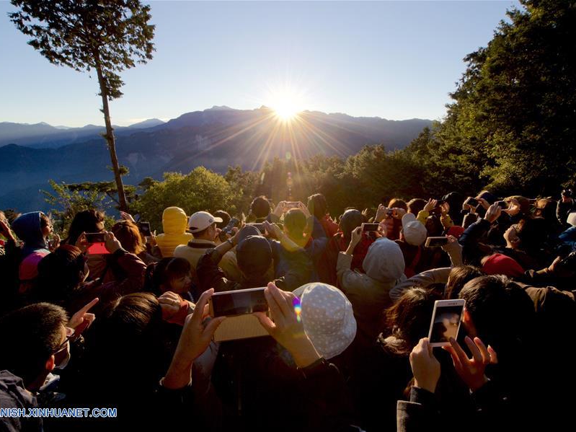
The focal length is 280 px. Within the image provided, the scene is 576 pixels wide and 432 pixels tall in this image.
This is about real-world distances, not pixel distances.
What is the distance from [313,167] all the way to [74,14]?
203ft

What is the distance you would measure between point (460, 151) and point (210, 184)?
1321 inches

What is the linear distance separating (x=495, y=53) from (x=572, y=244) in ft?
62.8

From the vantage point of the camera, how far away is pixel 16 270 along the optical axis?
3.63m

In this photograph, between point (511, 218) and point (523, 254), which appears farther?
point (511, 218)

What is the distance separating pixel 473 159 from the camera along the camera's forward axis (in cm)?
2447

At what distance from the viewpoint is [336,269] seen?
13.4ft

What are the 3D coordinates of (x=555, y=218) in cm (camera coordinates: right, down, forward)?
(696, 6, 723)

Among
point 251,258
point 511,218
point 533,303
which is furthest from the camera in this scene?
point 511,218

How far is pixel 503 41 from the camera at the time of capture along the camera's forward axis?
1702 cm

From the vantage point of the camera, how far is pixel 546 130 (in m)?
15.9

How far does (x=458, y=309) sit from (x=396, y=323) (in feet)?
1.73

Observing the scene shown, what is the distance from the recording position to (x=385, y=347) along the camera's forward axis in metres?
2.23

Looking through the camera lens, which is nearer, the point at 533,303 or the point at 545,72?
the point at 533,303

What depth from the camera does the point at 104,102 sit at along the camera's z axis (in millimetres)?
16196

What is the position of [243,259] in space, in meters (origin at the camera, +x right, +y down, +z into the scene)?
(-0.48, 0.47, 3.06)

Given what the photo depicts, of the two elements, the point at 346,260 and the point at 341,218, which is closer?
the point at 346,260

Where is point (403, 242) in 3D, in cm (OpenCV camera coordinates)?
(171, 40, 415)

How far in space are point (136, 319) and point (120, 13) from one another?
1913 centimetres

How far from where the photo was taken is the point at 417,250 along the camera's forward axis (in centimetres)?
404

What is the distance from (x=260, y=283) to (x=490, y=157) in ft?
80.4

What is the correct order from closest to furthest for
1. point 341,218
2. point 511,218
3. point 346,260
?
1. point 346,260
2. point 341,218
3. point 511,218

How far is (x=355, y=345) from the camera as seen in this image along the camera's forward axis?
125 inches
